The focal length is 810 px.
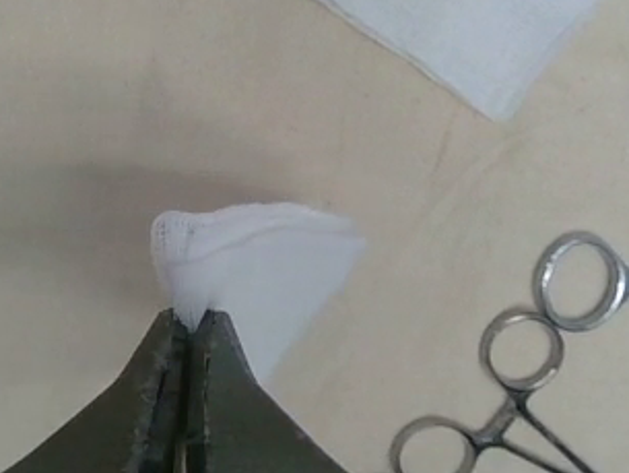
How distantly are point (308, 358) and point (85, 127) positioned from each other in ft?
0.285

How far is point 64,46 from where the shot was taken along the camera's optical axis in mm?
173

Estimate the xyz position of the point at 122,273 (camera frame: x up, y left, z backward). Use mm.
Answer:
(-9, 47, -195)

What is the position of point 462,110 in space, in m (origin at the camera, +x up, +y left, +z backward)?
(0.033, -0.038, -0.212)

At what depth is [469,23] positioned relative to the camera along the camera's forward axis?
20.3 cm

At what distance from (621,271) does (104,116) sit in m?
0.158

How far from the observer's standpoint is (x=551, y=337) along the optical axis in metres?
0.247

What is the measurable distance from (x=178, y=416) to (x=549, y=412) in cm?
18.6

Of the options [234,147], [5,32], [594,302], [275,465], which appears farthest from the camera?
[594,302]

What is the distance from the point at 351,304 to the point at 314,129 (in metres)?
0.050

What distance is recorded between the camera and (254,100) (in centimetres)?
19.2

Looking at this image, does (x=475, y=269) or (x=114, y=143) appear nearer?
(x=114, y=143)

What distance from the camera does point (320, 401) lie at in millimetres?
228

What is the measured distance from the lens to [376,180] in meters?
0.210

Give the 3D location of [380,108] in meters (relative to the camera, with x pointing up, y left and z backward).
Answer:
(0.032, -0.016, -0.204)

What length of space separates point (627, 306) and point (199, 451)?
19.9 cm

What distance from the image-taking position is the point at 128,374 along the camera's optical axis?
0.109m

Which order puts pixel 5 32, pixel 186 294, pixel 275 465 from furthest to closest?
pixel 5 32 > pixel 186 294 > pixel 275 465

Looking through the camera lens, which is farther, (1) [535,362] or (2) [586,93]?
(1) [535,362]

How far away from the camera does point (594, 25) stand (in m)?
0.217

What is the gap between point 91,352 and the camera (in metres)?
0.199

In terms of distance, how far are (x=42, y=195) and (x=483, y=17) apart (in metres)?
0.117

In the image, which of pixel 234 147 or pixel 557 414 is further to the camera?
pixel 557 414
